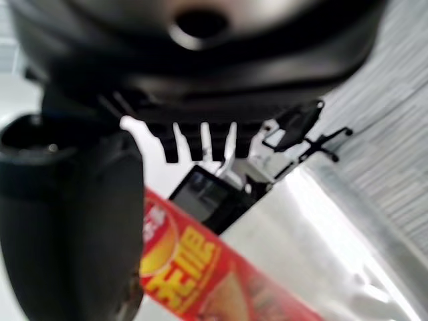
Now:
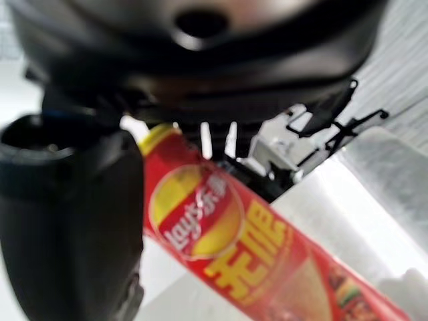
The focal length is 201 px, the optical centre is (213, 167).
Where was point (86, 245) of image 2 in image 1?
on the gripper
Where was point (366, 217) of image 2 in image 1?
[310, 232]
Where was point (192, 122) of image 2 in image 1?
on the gripper
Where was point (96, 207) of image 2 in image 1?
on the gripper
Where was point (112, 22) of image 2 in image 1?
on the gripper
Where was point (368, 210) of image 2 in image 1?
[311, 226]
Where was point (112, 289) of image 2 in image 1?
on the gripper
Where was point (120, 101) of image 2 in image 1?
on the gripper
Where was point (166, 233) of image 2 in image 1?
hidden
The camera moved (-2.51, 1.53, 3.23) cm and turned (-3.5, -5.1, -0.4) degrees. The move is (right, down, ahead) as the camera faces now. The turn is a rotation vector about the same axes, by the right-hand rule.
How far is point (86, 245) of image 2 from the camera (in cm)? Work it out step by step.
Same point in image 1: it moves with the camera, so can't triangulate
Depth ≈ 6.3 cm
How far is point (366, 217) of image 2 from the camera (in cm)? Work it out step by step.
Same point in image 1: (310, 232)
Lens distortion: small
Corrected for the turn = (310, 232) rotated by (3.5, 5.1, 0.4) degrees = (331, 222)
Parallax in x = 331 - 366 = -35 px
Pixels from centre = 331 - 213 = 118 px
Depth = (focal length × move right - pixels from centre × move ahead) / parallax = (201 × (-2.51) - 118 × 3.23) / (-35) = (-504.51 - 381.14) / (-35) = -885.65 / (-35) = 25.3 cm
